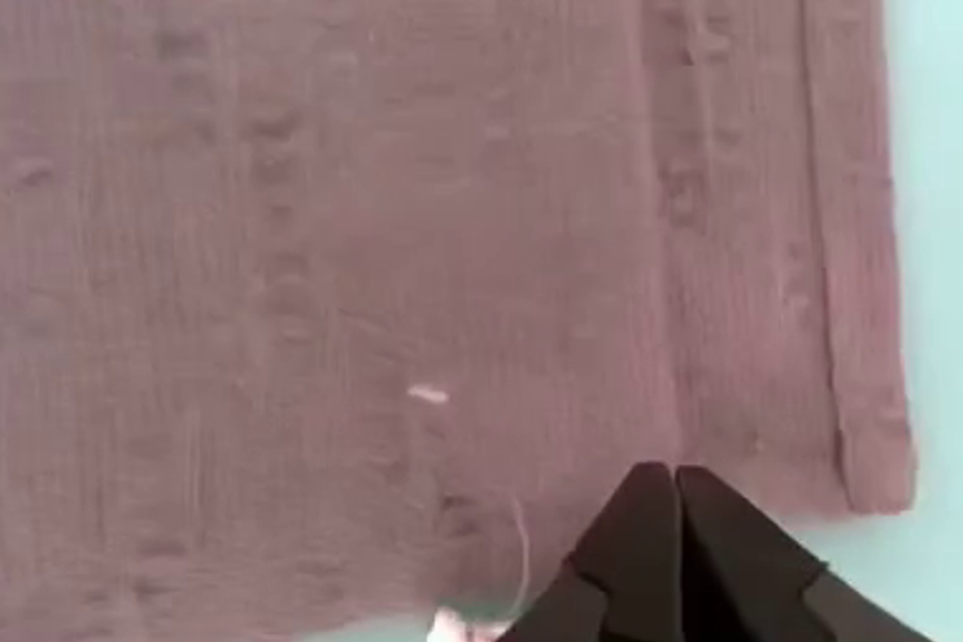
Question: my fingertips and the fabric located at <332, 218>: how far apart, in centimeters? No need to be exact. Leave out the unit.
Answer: 6

